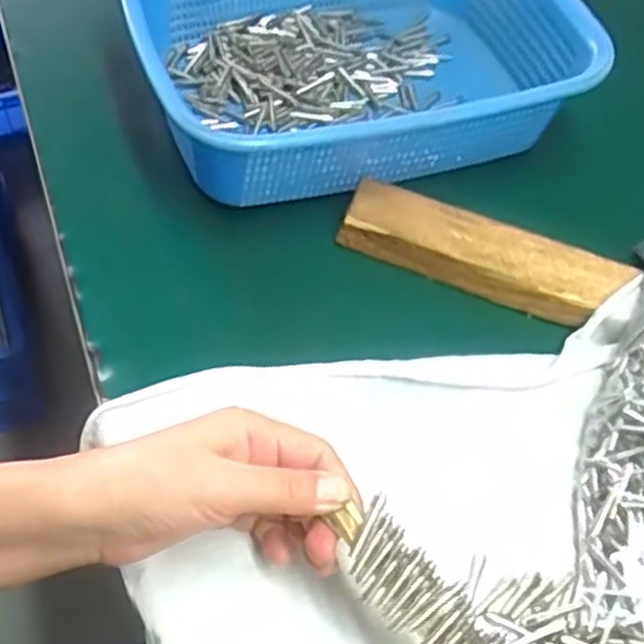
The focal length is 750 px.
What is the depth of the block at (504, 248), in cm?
44.8
